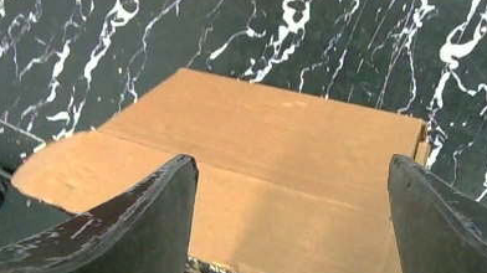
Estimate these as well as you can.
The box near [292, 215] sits eight centimetres from the gripper's fingertips.
